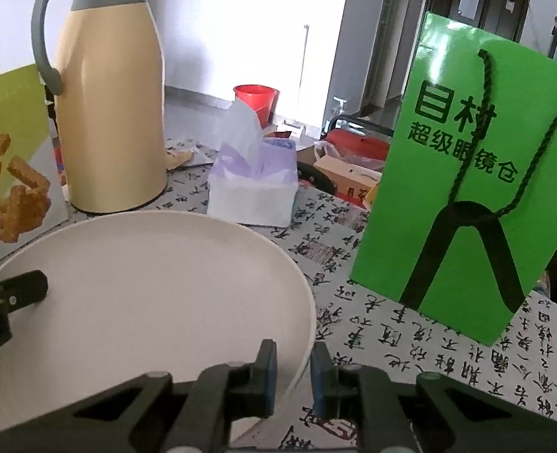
- camera range to the surface at [183, 146] (cm): 62.6
- est. distance the surface at [480, 37] to the surface at [285, 108] (cm): 280.1
- the surface at [248, 295] depth value (cm): 20.0
- deeper object, the surface at [55, 236] vs the surface at [493, 28]: surface at [493, 28]
- depth reading for the surface at [92, 83] (cm): 34.4
